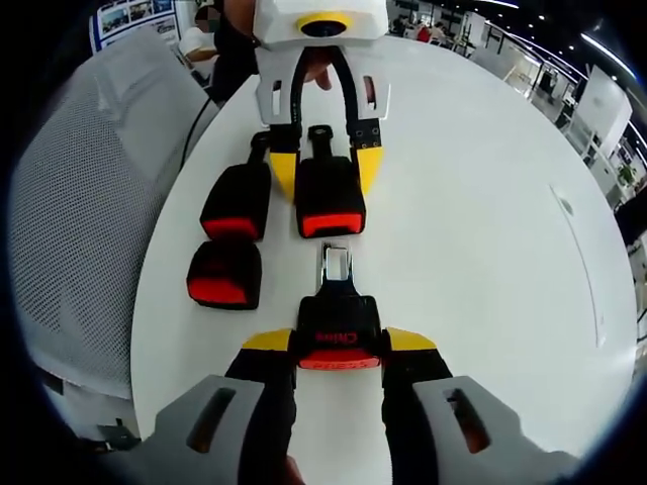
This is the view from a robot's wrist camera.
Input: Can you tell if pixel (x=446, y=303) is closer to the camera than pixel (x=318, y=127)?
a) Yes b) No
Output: a
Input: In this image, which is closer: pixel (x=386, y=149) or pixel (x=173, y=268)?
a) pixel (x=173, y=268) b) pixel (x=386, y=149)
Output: a
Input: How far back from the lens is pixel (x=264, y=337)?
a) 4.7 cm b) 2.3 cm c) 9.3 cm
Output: c
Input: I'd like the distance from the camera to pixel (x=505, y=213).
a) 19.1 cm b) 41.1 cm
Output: a
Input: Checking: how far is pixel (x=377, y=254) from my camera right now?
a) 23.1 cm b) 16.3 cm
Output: b
